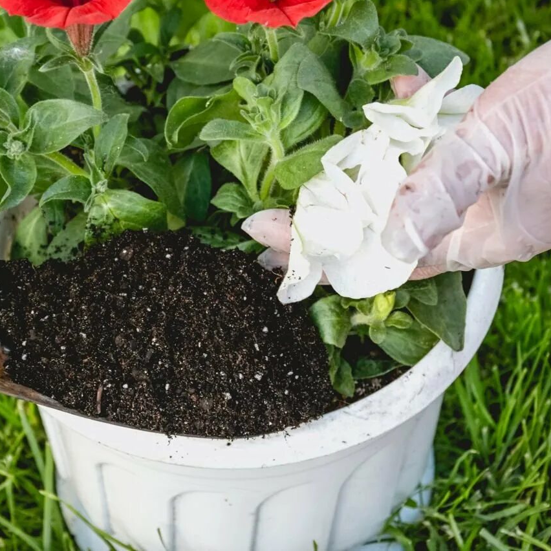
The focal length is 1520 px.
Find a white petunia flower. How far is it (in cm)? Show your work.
Pixel: (367, 192)
Opposite edges: (288, 302), (456, 57)
Size in pixels = √((456 − 288)² + (302 − 57)²) = 297 px
Real size ≈ 12.9 cm
Distance = focal length × real size ÷ size in pixels = 1520 × 12.9 ÷ 297 = 66.0 cm
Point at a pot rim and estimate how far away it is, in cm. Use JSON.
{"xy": [302, 436], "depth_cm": 68.2}
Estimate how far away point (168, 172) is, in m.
0.739
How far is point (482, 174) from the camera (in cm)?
64.9
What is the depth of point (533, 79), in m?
0.657
